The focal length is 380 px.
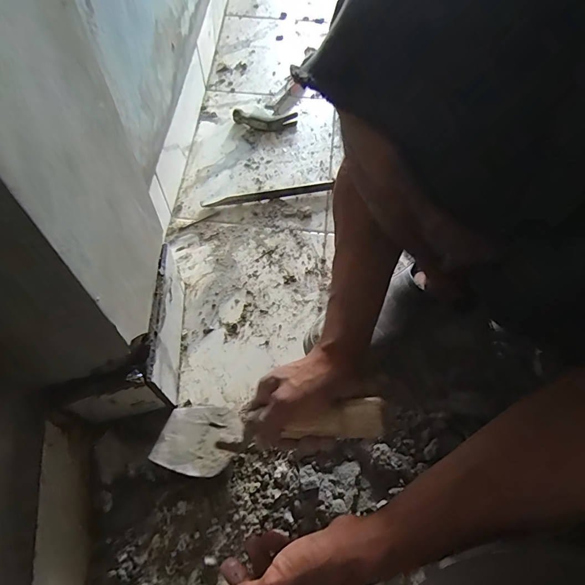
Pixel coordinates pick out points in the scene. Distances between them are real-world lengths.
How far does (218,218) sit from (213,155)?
0.166 metres

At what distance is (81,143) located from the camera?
0.841 ft

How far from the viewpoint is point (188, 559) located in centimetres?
36.8

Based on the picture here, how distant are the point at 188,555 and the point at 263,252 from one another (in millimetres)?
391

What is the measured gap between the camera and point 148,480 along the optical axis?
1.340 ft

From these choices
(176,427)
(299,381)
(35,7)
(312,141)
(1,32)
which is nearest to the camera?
(1,32)

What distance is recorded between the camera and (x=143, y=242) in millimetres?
382

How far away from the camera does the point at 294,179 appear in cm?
68.0

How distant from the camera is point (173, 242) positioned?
0.589m

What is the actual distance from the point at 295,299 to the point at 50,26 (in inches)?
15.19

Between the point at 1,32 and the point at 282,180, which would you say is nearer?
the point at 1,32

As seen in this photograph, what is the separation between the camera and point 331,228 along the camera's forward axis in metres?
0.617

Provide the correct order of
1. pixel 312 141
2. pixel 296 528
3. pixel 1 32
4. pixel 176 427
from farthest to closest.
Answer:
pixel 312 141 > pixel 176 427 > pixel 296 528 > pixel 1 32

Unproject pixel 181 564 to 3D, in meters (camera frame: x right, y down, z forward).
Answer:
(-0.108, 0.265, 0.366)

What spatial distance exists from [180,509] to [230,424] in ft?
0.315

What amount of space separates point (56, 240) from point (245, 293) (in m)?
0.334

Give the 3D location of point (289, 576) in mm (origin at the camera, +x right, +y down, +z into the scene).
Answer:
(-2, 202, 267)

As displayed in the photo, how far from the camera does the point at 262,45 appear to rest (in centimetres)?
96.0

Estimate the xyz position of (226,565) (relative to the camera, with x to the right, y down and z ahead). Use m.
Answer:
(-0.060, 0.248, 0.341)

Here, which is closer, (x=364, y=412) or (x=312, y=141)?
(x=364, y=412)

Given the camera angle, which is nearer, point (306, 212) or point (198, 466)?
point (198, 466)

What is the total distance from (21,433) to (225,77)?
827 mm

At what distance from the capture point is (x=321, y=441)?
0.346 metres
